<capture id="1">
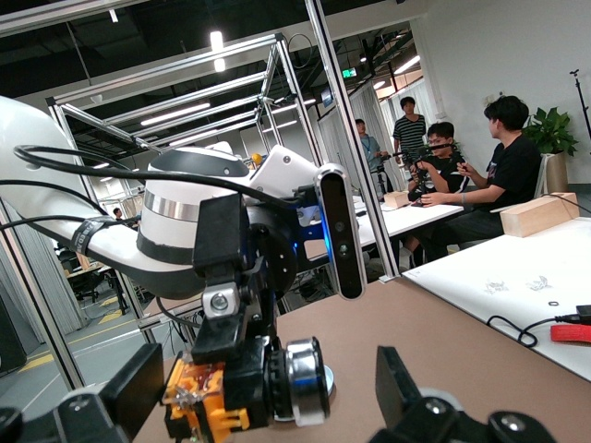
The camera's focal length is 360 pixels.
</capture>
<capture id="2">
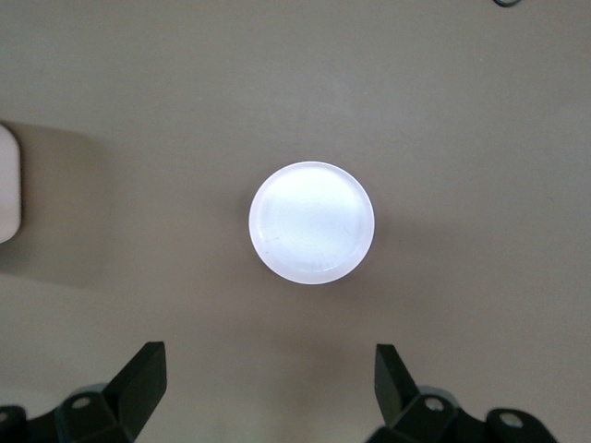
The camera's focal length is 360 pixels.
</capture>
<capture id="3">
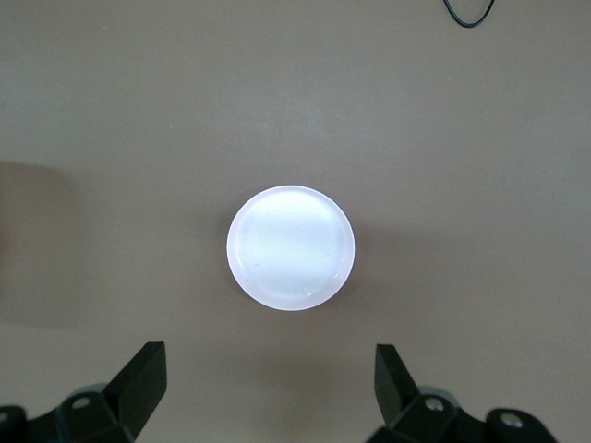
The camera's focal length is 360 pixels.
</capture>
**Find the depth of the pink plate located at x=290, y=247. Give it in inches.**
About 21.0 in from the camera.

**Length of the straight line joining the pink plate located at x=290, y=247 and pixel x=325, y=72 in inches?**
The distance is about 10.1 in.

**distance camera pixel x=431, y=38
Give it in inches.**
Its depth is about 19.2 in.

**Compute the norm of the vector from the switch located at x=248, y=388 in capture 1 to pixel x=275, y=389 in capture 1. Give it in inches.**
The distance is about 0.6 in.

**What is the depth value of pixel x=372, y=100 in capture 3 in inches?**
Its depth is about 19.8 in.

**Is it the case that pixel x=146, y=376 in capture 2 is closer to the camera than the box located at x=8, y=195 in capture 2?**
Yes.

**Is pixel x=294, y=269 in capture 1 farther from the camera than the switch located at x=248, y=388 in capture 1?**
Yes.

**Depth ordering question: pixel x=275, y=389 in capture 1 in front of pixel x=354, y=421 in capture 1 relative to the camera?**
Yes.

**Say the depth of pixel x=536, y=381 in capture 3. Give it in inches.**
That's 21.7 in.

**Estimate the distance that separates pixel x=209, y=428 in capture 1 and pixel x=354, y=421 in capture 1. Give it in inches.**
They're about 24.5 in apart.

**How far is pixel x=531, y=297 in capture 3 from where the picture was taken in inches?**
Roughly 21.0 in.

